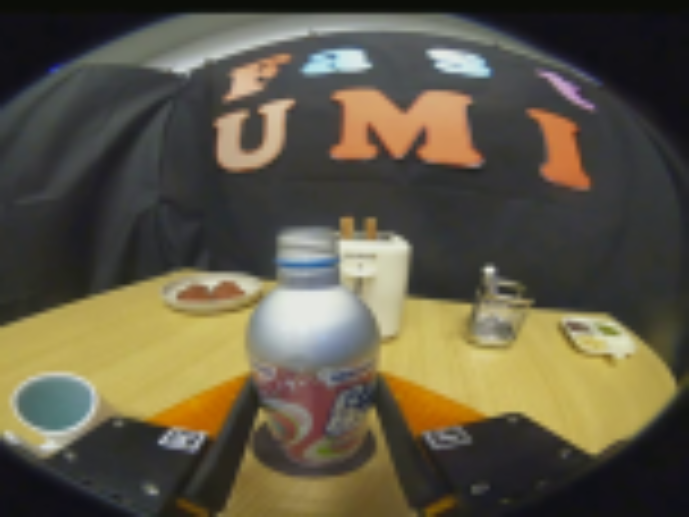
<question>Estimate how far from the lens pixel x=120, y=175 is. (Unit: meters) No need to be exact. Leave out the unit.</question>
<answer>0.62</answer>
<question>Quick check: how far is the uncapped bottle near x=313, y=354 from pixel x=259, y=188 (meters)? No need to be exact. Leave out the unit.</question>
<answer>0.75</answer>
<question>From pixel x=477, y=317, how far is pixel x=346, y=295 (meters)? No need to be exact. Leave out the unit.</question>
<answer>0.37</answer>
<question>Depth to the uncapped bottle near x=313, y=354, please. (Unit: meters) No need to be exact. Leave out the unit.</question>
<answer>0.10</answer>
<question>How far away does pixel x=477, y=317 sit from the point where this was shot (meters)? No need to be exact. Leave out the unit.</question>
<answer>0.40</answer>
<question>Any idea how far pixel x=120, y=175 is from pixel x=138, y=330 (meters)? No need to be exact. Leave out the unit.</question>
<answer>0.63</answer>
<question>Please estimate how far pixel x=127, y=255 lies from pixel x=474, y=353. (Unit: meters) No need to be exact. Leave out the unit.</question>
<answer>0.94</answer>
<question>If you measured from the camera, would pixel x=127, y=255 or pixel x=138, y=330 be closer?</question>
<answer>pixel x=138, y=330</answer>
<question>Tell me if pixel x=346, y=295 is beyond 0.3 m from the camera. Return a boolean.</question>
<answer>false</answer>
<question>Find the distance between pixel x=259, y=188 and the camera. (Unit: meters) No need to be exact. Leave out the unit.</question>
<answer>0.76</answer>
